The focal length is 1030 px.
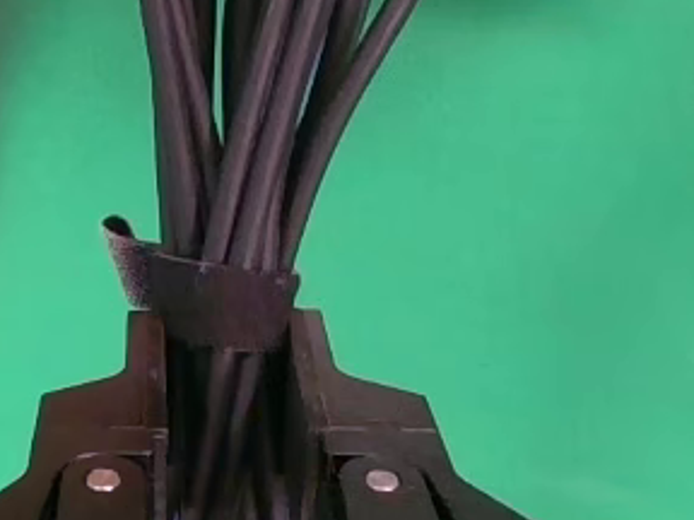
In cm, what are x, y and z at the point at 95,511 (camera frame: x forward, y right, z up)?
(10.8, -2.7, -2.7)

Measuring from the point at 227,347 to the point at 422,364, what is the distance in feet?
0.666

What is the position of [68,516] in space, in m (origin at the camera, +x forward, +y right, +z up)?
(0.107, -0.030, -0.028)

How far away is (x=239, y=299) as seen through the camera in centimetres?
14.3

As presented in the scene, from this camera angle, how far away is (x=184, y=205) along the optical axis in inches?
5.75

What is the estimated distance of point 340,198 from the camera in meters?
0.348

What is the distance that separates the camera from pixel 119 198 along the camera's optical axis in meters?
0.349

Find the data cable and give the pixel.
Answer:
[266, 25]

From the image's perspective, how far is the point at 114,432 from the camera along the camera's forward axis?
12.4cm

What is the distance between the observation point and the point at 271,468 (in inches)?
5.97

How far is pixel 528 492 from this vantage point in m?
0.341

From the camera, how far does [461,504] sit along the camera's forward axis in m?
0.119
